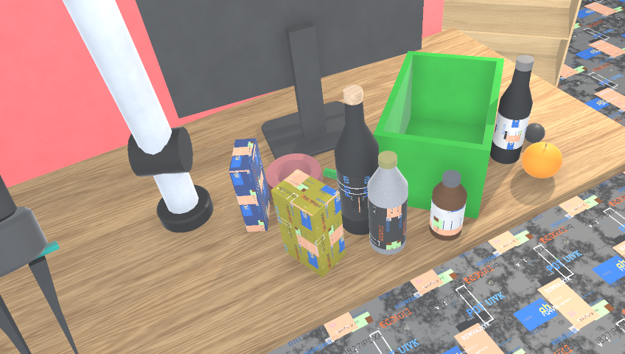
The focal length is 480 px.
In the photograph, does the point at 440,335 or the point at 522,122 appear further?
the point at 440,335

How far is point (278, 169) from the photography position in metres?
1.02

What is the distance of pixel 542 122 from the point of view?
1.10 m

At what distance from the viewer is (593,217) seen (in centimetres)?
178.3

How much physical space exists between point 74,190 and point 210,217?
0.35 m

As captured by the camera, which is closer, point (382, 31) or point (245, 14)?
point (245, 14)

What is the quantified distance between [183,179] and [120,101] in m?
0.21

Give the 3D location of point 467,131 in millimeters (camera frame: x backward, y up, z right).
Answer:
(-1100, 103, 354)

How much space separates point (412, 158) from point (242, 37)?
40.6cm

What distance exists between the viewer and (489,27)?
2.33 m

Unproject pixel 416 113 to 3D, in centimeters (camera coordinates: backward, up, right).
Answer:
(-115.1, 15.0, 24.9)

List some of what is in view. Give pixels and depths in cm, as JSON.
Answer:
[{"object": "ball", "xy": [534, 133], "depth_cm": 102.5}, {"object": "bottle", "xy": [513, 114], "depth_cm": 93.0}]

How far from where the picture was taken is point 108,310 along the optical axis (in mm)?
856

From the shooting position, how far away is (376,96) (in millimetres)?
1242

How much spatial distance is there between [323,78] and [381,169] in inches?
24.61

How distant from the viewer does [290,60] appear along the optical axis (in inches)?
39.77

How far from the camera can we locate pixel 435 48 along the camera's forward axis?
4.545 feet
